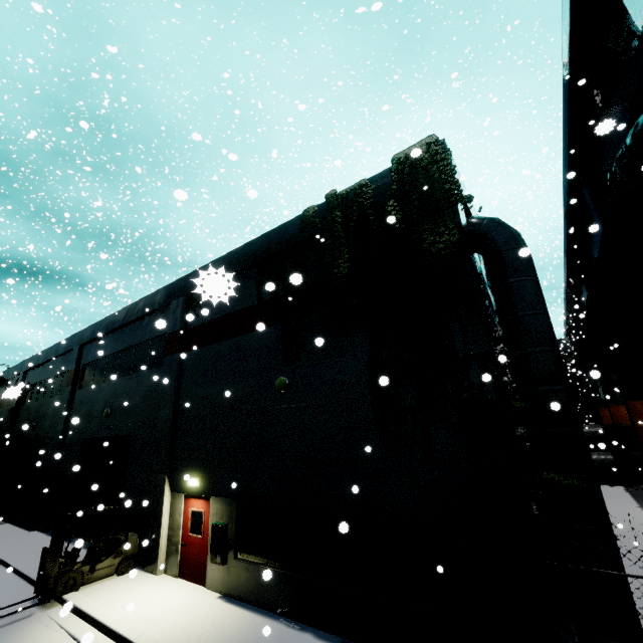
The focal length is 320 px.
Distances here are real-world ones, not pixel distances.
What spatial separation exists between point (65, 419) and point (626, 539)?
26675 mm

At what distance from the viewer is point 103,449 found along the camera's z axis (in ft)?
51.6

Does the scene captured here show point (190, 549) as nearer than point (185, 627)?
No

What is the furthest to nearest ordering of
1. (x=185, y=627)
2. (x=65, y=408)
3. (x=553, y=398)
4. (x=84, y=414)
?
(x=65, y=408) > (x=84, y=414) > (x=185, y=627) > (x=553, y=398)

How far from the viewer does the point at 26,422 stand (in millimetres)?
22828

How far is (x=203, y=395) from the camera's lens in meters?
11.6

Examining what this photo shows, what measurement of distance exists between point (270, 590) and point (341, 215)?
397 inches

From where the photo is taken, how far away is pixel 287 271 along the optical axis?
406 inches

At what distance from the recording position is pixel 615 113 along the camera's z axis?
1078cm

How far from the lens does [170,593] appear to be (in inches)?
364

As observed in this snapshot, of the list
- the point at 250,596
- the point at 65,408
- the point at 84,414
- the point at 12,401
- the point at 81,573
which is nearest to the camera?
the point at 250,596

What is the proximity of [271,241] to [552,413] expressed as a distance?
9061mm

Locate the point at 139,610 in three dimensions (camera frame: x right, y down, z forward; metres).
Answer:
(-4.77, 7.55, 8.41)

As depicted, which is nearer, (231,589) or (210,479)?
(231,589)

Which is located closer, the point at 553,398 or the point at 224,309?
the point at 553,398

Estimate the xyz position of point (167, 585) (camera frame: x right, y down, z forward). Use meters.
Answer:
(-4.69, 8.02, 9.78)

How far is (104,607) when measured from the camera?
28.4ft

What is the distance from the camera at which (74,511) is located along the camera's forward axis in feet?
51.4

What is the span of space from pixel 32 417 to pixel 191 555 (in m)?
20.1

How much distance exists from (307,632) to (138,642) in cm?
372

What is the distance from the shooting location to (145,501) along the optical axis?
9375mm

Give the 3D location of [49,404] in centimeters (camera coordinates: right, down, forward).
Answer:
(-1766, 539, 2089)

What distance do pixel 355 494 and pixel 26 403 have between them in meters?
28.7
